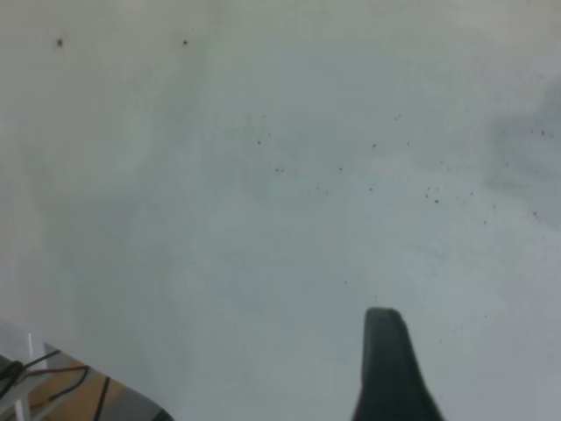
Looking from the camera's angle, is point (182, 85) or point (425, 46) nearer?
point (425, 46)

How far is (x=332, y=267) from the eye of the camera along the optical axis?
26.8 centimetres

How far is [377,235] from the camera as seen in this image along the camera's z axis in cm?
25.0

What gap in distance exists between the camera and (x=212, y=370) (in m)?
0.339

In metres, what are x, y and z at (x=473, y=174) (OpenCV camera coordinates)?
(0.081, -0.017, 0.219)

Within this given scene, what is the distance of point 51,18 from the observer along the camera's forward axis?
292 mm

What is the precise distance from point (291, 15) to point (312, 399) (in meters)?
0.207

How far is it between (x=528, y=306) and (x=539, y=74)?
9.7cm

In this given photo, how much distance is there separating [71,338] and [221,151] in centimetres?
21.7

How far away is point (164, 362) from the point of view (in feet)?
1.177

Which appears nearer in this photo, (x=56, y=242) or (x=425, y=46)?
(x=425, y=46)

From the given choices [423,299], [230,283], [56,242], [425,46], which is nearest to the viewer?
[425,46]

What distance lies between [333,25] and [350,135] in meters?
0.047

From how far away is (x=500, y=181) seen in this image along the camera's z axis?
0.706 feet

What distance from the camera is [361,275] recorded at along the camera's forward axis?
0.262m

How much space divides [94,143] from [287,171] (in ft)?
0.413

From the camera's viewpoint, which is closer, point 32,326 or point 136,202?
point 136,202

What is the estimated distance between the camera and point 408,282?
251mm

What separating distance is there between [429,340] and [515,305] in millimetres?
45

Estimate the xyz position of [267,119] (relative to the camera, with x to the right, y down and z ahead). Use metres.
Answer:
(-0.004, -0.045, 0.254)

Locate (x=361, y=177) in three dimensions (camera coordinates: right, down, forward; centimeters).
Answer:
(3.9, -1.7, 24.2)

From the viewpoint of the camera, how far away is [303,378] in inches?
12.01

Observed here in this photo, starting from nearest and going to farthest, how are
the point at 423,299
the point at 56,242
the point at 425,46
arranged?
the point at 425,46, the point at 423,299, the point at 56,242
